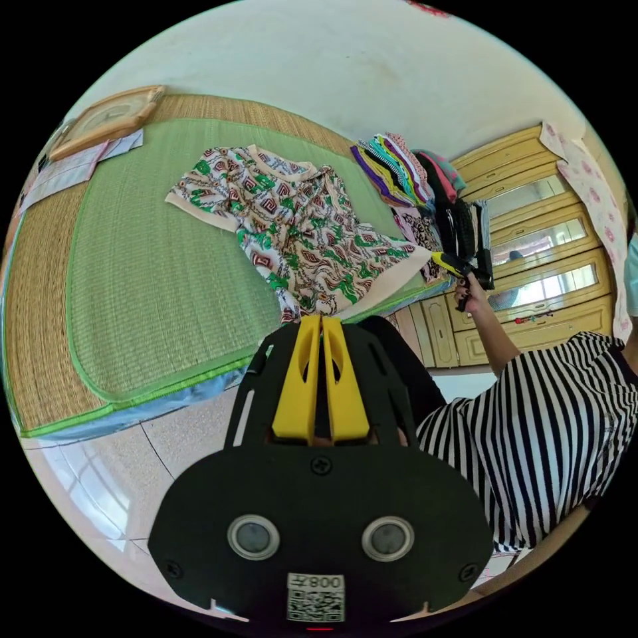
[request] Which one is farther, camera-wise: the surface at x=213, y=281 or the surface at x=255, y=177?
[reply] the surface at x=255, y=177
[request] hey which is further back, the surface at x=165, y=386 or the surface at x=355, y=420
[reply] the surface at x=165, y=386
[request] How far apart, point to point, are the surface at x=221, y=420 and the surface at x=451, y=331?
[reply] 251.4 centimeters
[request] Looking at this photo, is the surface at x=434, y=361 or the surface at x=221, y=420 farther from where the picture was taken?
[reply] the surface at x=434, y=361
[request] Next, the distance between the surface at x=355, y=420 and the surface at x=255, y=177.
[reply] 66.2 centimeters
